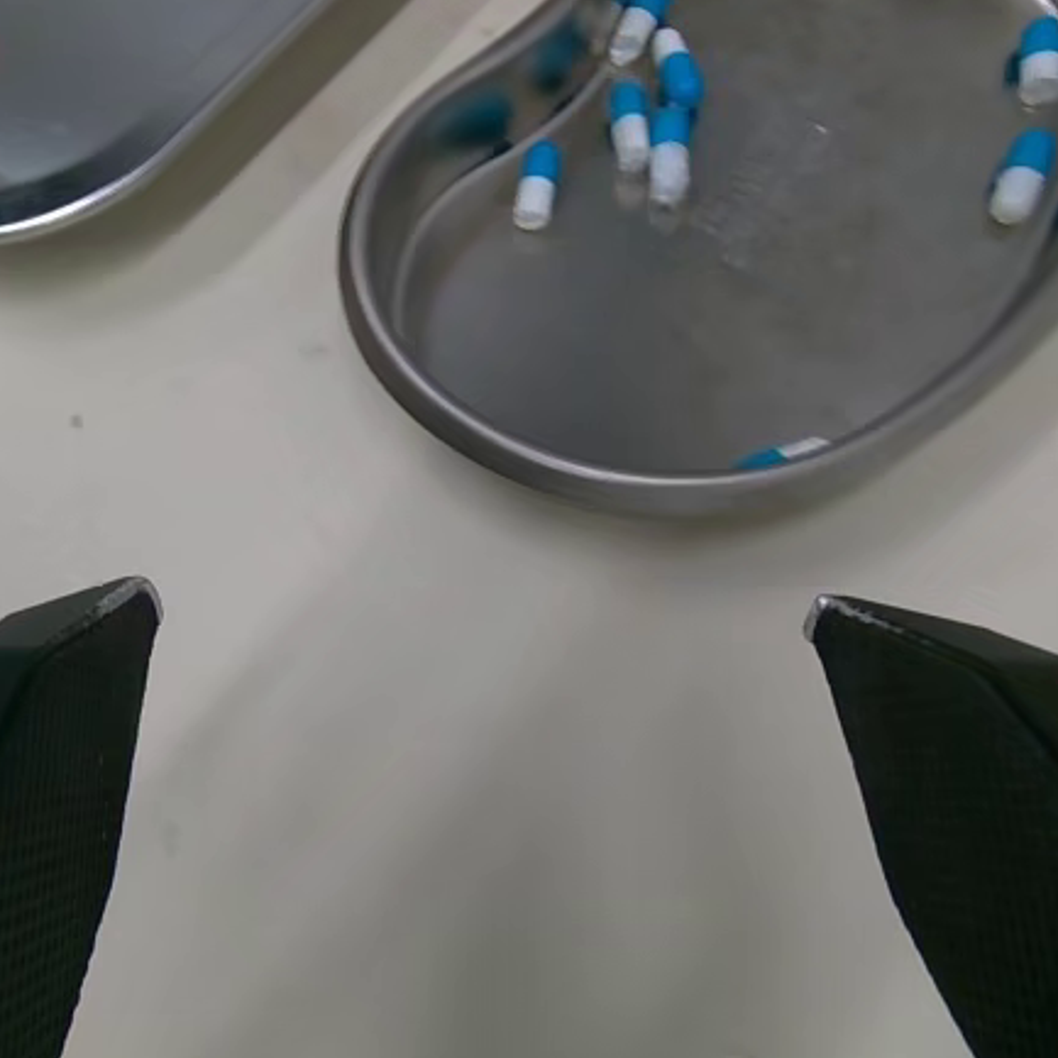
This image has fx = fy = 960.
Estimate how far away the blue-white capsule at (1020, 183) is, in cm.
18.6
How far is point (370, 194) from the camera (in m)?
0.177
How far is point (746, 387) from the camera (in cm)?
18.0
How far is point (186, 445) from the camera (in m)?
0.191
